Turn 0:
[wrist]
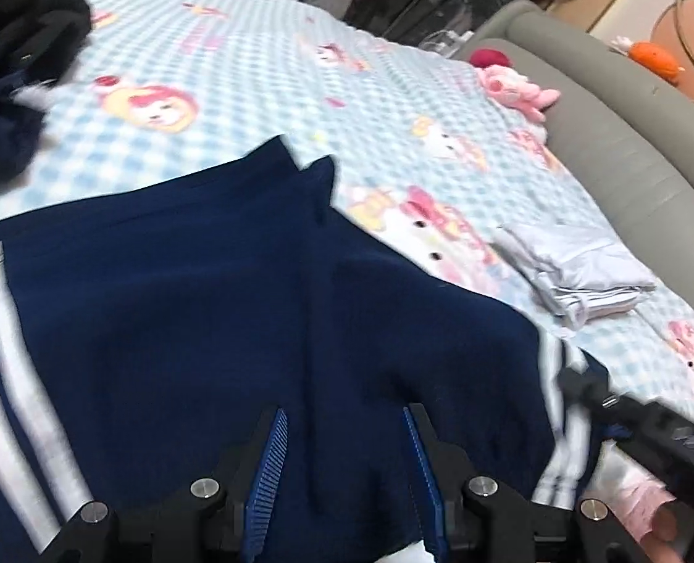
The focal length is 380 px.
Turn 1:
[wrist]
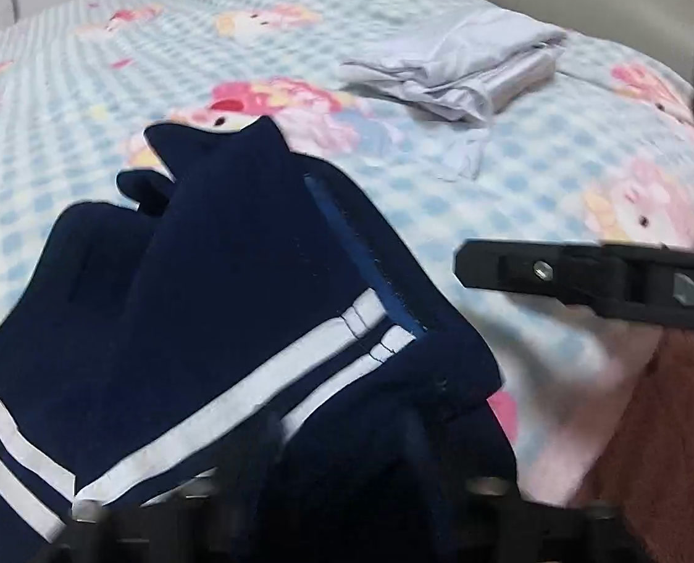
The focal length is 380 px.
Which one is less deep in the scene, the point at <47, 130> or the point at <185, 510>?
point at <185, 510>
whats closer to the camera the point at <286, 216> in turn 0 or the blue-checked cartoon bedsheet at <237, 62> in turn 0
point at <286, 216> in turn 0
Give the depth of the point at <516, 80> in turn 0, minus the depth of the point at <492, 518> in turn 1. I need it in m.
0.780
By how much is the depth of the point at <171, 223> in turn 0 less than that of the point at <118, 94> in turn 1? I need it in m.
0.198
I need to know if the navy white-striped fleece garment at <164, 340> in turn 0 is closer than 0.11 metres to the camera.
no
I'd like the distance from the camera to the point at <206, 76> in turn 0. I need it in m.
0.406
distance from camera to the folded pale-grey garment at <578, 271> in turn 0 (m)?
0.378
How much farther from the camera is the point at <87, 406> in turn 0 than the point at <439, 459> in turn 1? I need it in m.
0.040
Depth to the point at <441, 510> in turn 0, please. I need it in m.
0.066
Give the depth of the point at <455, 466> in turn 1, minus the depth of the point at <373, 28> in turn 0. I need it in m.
-1.742
